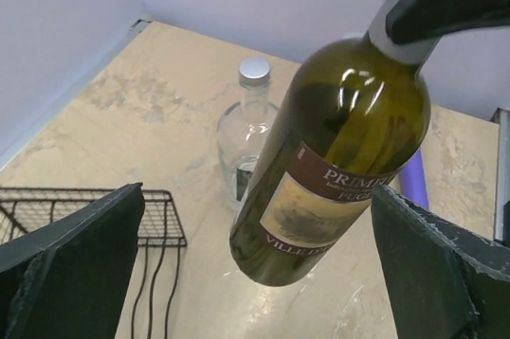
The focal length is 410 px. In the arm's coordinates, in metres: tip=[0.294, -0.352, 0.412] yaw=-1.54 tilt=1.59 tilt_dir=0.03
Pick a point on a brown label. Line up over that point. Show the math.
Brown label: pixel (323, 194)
Spot straight below the gripper: below the image
Offset right in the image ≈ 0.033 m
Offset up in the image ≈ 0.032 m
Image right, in the arm's axes = (cos(yaw), sin(yaw)) = (cos(-1.54), sin(-1.54)) = (0.031, -1.000)
Image up, in the arm's axes = (-sin(yaw), cos(yaw)) = (1.000, 0.031)
Move = offset right × image right + offset up × image up = 0.033 × (0.031, -1.000) + 0.032 × (1.000, 0.031) = (0.033, -0.032) m
Target = tip + move = (0.294, -0.352) + (0.033, -0.032) = (0.327, -0.384) m
Length of the move = √(0.033² + (-0.032)²) = 0.046 m
Lined up to begin with (within 0.02 m)? 0.046 ≥ 0.02, so no
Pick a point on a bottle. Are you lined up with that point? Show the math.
Bottle: pixel (247, 116)
Spot straight below the gripper: below the image
Offset right in the image ≈ -0.019 m
Offset up in the image ≈ 0.242 m
Image right, in the arm's axes = (cos(yaw), sin(yaw)) = (cos(-1.54), sin(-1.54)) = (0.031, -1.000)
Image up, in the arm's axes = (-sin(yaw), cos(yaw)) = (1.000, 0.031)
Move = offset right × image right + offset up × image up = -0.019 × (0.031, -1.000) + 0.242 × (1.000, 0.031) = (0.241, 0.027) m
Target = tip + move = (0.294, -0.352) + (0.241, 0.027) = (0.535, -0.325) m
Length of the move = √(0.241² + 0.027²) = 0.243 m
Lined up (within 0.02 m)? 0.243 ≥ 0.02, so no
